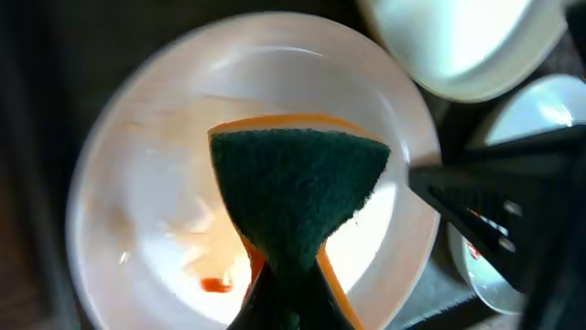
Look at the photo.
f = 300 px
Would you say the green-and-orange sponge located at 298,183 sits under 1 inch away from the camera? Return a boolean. false
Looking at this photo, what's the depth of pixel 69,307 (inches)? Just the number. 5.1
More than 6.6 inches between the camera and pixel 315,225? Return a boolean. false
